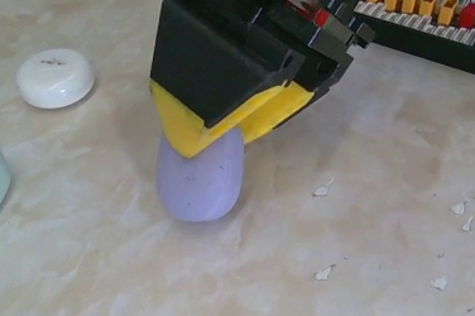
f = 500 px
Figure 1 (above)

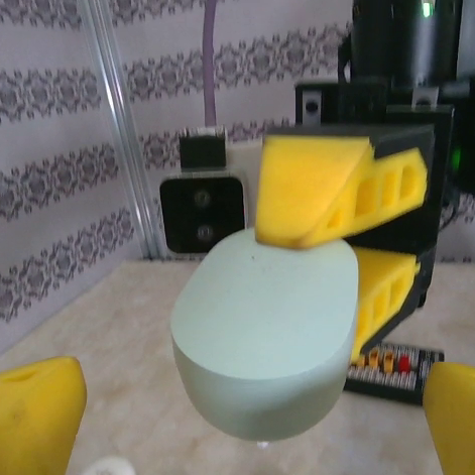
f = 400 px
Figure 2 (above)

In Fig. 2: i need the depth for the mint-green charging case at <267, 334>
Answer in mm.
Its depth is about 80 mm.

